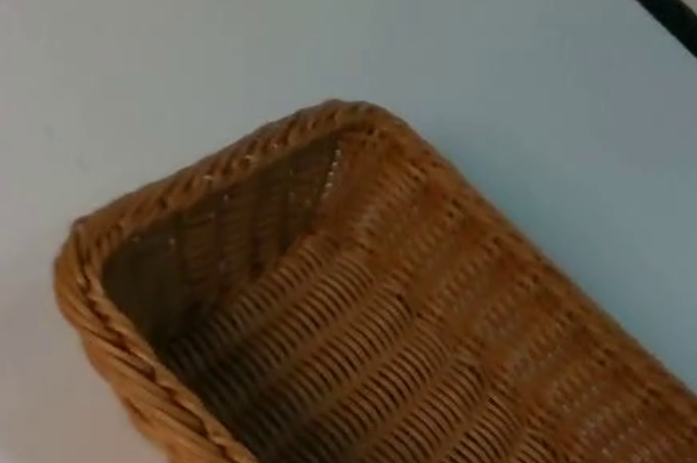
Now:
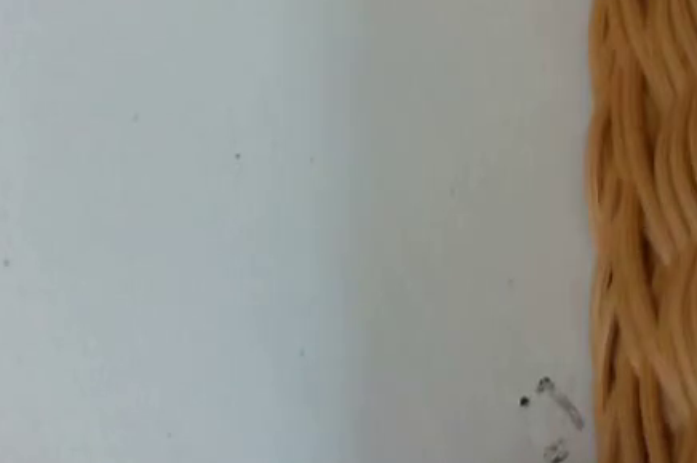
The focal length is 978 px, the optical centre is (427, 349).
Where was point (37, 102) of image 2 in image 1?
[87, 454]
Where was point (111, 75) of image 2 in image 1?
[111, 438]
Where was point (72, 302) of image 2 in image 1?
out of view
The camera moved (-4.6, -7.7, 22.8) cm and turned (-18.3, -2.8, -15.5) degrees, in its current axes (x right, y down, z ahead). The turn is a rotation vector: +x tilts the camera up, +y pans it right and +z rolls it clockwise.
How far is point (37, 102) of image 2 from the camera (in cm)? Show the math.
In image 1: (87, 454)
Lens distortion: small
With the camera's turn undone = (87, 454) rotated by (18.3, 2.8, 15.5) degrees = (157, 52)
Shift in x = 157 − 37 = 120 px
Pixels from centre = 157 − 427 = -270 px
Depth = (focal length × move right − pixels from centre × move ahead) ÷ shift = (978 × (-4.6) − (-270) × 22.8) ÷ 120 = (-4498.8 − (-6156)) ÷ 120 = 1657.2 ÷ 120 = 13.8 cm
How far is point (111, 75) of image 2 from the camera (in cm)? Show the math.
In image 1: (111, 438)
Lens distortion: small
With the camera's turn undone = (111, 438) rotated by (18.3, 2.8, 15.5) degrees = (183, 42)
Shift in x = 183 − 111 = 72 px
Pixels from centre = 183 − 427 = -244 px
Depth = (focal length × move right − pixels from centre × move ahead) ÷ shift = (978 × (-4.6) − (-244) × 22.8) ÷ 72 = (-4498.8 − (-5563.2)) ÷ 72 = 1064.4 ÷ 72 = 14.8 cm
